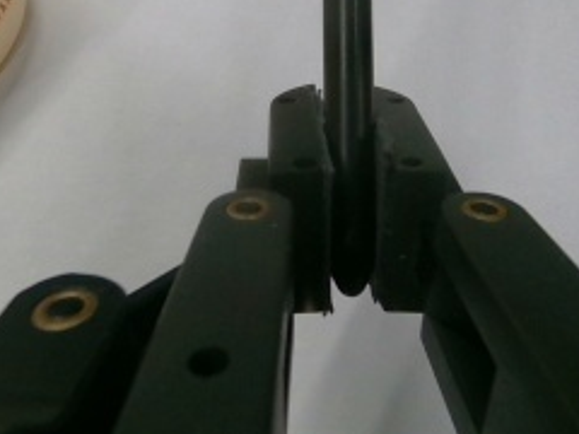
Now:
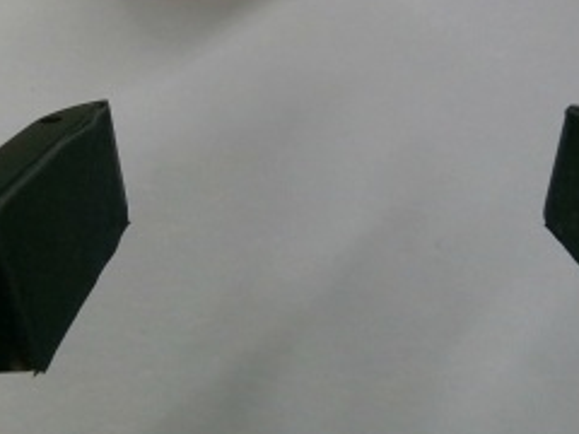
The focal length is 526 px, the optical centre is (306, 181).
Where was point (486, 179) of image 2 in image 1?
hidden
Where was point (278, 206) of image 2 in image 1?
hidden
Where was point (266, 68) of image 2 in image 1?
[36, 208]
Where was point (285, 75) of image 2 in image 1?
[60, 211]
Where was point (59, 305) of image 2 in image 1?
on the gripper
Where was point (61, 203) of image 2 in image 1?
on the gripper
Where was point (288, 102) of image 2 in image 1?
[68, 248]
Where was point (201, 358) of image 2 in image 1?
out of view
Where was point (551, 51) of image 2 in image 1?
hidden
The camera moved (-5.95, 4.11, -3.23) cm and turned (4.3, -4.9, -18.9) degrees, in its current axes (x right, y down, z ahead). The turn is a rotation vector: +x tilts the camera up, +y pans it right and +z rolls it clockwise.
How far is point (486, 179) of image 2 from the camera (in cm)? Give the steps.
In image 1: hidden, so can't triangulate
Depth ≈ 18.3 cm
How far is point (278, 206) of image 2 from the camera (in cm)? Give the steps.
In image 1: hidden, so can't triangulate
Depth ≈ 18.0 cm
